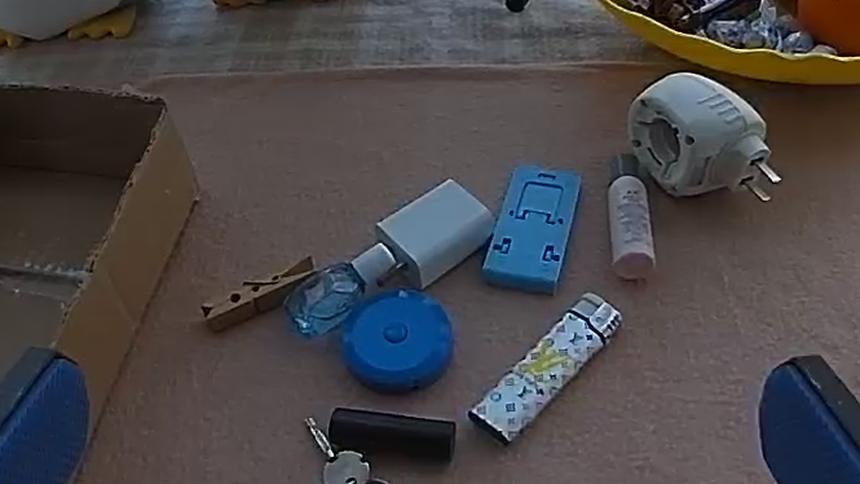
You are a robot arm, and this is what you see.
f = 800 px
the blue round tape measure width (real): 49 millimeters
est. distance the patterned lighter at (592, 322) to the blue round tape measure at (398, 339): 86 millimeters
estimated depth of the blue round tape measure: 342 millimeters
